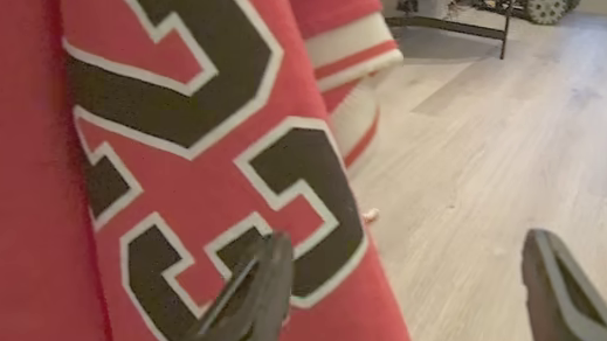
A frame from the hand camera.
How far is the spot at <391, 214> to the spot at <579, 202>? [m] A rough figure will do.
approx. 0.4 m
How far is the spot at <437, 165> to the spot at <407, 175>? [m] A rough figure will do.
approx. 0.1 m
How far is the spot at <416, 181> to the spot at <580, 56>? [m] A rough figure will do.
approx. 1.5 m
